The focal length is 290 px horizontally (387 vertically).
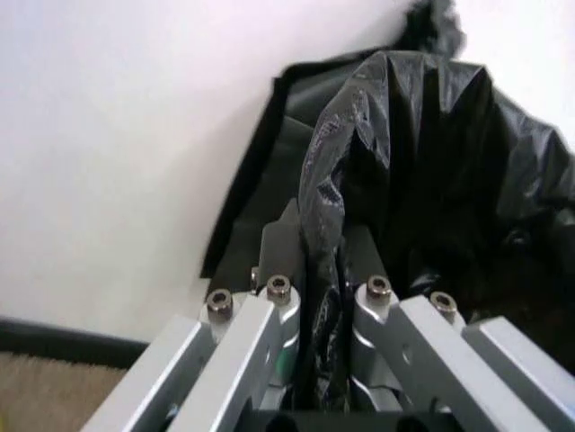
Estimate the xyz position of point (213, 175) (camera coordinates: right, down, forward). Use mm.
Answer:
(-98, -43, 396)

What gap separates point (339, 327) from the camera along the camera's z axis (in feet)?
0.308

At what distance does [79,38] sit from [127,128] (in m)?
0.078

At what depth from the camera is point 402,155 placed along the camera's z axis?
150 mm

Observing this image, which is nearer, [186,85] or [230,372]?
[230,372]

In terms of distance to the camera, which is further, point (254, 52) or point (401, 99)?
point (254, 52)

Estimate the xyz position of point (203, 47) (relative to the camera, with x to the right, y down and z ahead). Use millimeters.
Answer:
(-92, -143, 323)

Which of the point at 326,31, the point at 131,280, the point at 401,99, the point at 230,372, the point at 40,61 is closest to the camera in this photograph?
the point at 230,372

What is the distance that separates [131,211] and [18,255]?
0.470ft

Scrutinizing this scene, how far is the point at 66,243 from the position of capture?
379 mm

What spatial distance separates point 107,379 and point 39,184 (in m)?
0.268

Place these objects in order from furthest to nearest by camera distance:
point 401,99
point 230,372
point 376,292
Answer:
1. point 401,99
2. point 376,292
3. point 230,372

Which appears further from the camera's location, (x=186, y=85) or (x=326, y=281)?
(x=186, y=85)

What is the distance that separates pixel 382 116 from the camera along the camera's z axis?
12.4cm

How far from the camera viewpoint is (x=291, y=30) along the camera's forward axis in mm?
342

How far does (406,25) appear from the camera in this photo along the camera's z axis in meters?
0.362

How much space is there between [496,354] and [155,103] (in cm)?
35.4

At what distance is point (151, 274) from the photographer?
0.439 metres

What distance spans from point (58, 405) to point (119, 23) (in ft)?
1.327

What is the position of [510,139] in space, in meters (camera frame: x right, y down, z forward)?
(0.131, -0.034, 0.168)

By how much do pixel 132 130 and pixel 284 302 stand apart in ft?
1.066

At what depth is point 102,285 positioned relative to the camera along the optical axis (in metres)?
0.423

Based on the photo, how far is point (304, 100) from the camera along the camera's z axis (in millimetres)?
335
